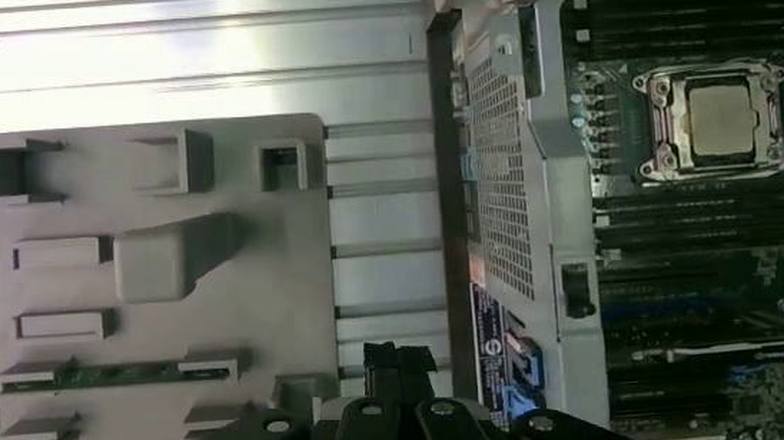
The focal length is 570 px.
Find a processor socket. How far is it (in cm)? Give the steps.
Location: (714, 110)
Opposite edges: (653, 126), (780, 116)
Span in pixels = sqrt((780 - 653)**2 + (126 - 116)**2) = 127 px
Real span ~ 8.3 cm
Depth = focal length * real span / span in pixels = 570 * 8.3 / 127 = 37.3 cm
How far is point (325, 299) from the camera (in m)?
0.367
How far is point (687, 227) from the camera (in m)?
0.359
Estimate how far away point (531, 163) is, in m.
0.222
